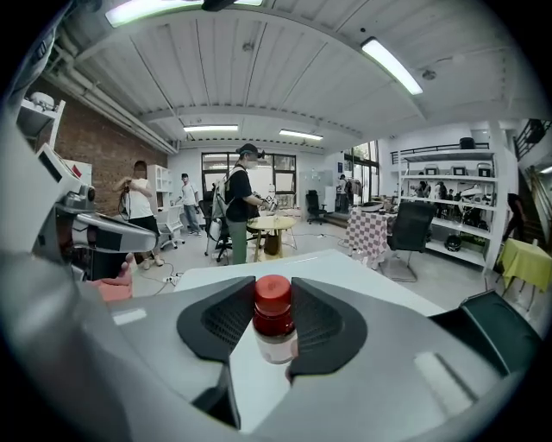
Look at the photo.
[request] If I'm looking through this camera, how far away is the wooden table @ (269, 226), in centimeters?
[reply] 130.9 centimeters
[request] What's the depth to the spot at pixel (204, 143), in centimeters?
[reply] 389.2 centimeters
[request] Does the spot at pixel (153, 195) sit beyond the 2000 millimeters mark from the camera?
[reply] yes
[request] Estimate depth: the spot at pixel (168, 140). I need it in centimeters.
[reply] 323.3 centimeters
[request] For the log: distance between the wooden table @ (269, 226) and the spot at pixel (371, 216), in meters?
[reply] 1.406 meters
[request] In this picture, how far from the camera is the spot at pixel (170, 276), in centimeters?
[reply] 150.3 centimeters
